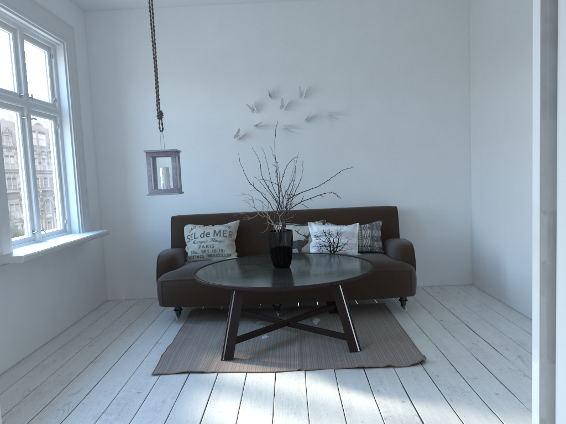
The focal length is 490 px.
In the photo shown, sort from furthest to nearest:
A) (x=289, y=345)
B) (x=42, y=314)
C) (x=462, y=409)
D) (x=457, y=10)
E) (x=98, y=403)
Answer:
(x=457, y=10)
(x=42, y=314)
(x=289, y=345)
(x=98, y=403)
(x=462, y=409)

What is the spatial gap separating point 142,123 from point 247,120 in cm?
102

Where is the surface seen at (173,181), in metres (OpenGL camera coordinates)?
(-0.77, 0.28, -3.45)

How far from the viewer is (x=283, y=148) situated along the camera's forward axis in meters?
4.77

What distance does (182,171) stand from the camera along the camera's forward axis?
4.80 m

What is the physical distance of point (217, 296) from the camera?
12.8ft

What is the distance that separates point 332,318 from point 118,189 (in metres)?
2.46

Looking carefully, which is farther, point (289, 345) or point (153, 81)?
point (153, 81)

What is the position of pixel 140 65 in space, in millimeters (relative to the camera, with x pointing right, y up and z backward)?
(-1373, 1497, -4710)

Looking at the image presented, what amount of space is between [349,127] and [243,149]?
105 centimetres

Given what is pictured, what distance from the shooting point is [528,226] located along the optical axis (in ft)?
12.1

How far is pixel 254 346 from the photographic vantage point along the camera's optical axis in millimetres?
3375

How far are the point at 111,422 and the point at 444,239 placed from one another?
354 centimetres

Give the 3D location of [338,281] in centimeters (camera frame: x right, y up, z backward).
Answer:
(34, -37, -302)

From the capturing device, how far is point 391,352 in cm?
313

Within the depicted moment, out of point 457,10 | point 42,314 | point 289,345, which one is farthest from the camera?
point 457,10

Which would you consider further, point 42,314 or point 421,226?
point 421,226

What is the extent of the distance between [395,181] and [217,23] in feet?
7.50

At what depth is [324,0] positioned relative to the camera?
15.2ft

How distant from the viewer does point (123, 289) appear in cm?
492

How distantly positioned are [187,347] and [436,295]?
2.38 meters

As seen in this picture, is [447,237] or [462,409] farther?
[447,237]

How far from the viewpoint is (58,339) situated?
373 cm
